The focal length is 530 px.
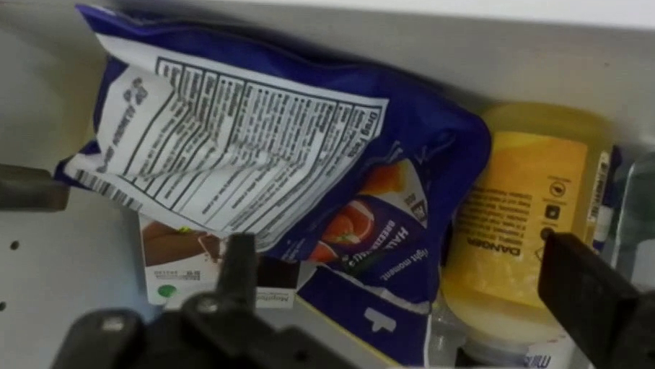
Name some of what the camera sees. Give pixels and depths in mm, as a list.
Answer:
- yellow bottle (523, 219): 184 mm

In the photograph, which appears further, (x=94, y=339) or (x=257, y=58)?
(x=257, y=58)

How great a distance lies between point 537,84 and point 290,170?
0.290 feet

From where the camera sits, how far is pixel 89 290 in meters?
0.311

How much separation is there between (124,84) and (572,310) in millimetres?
161

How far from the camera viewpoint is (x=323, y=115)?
184 mm

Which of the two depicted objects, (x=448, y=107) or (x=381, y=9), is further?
(x=448, y=107)

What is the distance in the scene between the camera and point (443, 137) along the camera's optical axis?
0.206 m

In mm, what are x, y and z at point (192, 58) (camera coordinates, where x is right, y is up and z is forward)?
(-43, 39, 164)

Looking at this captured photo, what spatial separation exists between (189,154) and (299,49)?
0.180 ft

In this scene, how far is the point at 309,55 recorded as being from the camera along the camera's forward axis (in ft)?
0.614

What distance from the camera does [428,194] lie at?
202 mm

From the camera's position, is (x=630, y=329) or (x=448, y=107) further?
(x=448, y=107)

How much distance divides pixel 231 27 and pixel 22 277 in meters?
0.189

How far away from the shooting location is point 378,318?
0.253 meters

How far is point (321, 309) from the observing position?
0.975 feet

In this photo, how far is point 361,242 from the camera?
27.0cm

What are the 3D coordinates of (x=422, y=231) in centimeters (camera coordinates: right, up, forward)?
(4.5, -2.3, 25.6)
